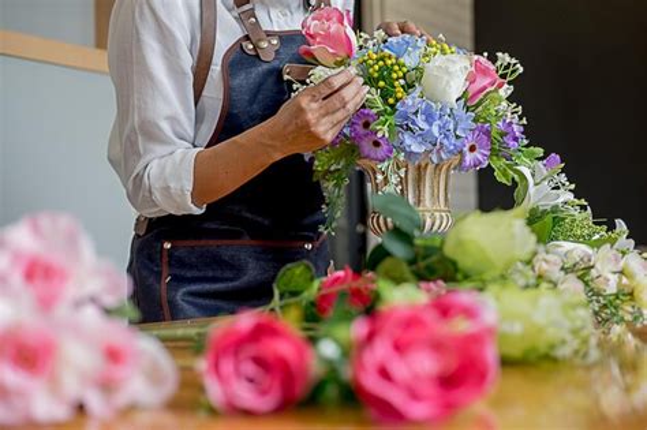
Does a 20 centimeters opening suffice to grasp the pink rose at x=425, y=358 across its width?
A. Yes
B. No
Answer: A.
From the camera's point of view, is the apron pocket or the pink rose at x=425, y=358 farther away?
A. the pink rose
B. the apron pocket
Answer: B.
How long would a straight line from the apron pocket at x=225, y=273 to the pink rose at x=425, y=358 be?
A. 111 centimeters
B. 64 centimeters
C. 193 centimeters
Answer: A.
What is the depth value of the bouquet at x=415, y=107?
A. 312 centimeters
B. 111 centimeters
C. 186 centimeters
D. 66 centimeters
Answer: C.
